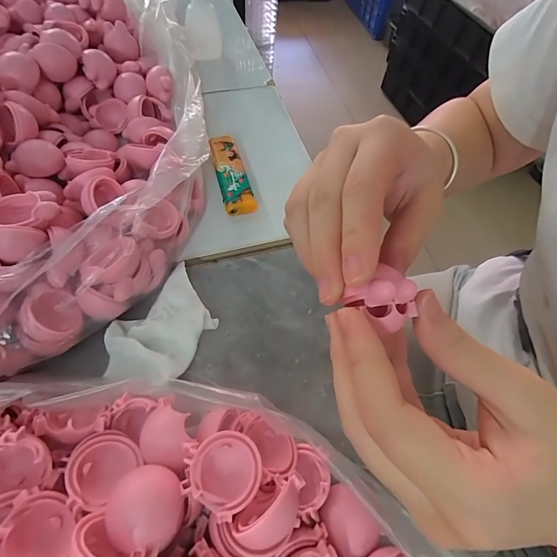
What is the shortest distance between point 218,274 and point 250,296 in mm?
28

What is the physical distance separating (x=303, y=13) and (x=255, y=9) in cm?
89.5

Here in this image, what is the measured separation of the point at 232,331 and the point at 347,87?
6.783 feet

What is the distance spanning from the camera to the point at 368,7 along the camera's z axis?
199.9 centimetres

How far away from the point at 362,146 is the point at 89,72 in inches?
9.37

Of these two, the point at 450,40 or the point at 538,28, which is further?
the point at 450,40

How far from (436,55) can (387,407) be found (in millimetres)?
1612

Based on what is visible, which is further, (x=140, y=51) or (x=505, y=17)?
(x=505, y=17)

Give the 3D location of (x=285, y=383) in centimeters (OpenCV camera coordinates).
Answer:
(0.4, 6.0, 21.3)

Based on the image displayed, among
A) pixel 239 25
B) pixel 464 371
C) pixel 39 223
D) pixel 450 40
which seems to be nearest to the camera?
pixel 464 371

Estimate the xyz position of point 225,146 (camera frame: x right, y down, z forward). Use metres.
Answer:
(-0.044, -0.110, 0.292)

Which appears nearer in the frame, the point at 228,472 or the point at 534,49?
the point at 228,472

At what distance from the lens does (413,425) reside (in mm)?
124

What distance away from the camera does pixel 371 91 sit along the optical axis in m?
1.964

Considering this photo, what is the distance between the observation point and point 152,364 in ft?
0.665

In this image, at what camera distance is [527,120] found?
284 mm

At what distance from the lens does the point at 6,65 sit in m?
0.244

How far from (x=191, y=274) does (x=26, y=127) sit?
150mm

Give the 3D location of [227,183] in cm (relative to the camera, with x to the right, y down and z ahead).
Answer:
(-4.0, -7.3, 27.2)

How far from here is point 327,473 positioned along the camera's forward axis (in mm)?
177

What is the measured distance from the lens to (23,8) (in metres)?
0.296

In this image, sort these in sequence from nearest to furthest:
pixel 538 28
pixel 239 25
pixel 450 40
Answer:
pixel 538 28
pixel 239 25
pixel 450 40

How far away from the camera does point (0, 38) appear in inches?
11.24
